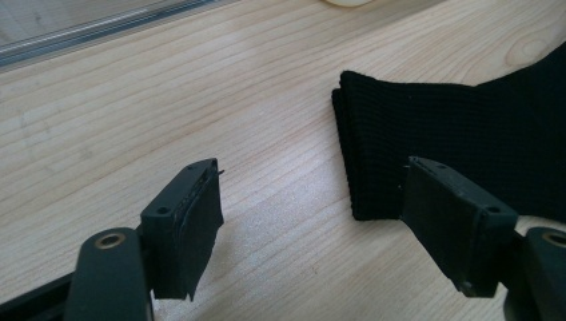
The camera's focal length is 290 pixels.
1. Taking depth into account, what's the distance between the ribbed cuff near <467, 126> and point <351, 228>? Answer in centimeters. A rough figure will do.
8 cm
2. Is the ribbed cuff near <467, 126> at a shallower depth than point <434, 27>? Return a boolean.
true
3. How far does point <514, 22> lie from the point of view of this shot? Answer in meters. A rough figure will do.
0.21 m
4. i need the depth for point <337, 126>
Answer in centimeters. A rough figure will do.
15 cm
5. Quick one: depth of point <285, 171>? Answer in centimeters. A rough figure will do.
14 cm
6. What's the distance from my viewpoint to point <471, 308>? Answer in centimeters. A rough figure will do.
12 cm
